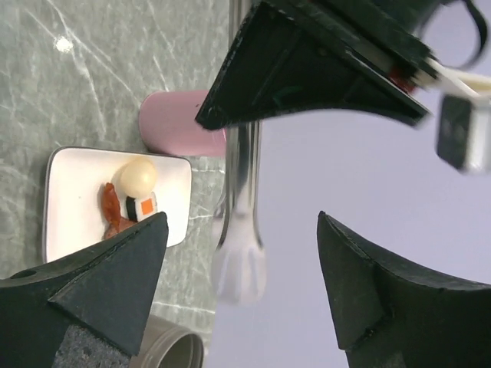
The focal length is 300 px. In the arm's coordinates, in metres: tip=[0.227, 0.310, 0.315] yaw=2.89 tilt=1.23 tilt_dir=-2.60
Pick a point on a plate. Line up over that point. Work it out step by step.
Plate: pixel (79, 170)
Going straight down, the gripper lands: left of the picture
Error right in the picture ≈ 0.104 m
Error up in the picture ≈ 0.002 m
Picture right, in the arm's axes = (cos(yaw), sin(yaw)) = (cos(2.89), sin(2.89)) = (-0.969, 0.249)
Picture up, in the arm's axes = (-sin(yaw), cos(yaw)) = (-0.249, -0.969)
Move = error right · picture right + error up · picture up = 0.104 · (-0.969, 0.249) + 0.002 · (-0.249, -0.969) = (-0.101, 0.024) m
Goal = tip + move = (0.227, 0.310) + (-0.101, 0.024) = (0.126, 0.334) m
Length of the move = √((-0.101)² + 0.024²) = 0.104 m
Lined up already (within 0.02 m)? 0.104 ≥ 0.02, so no
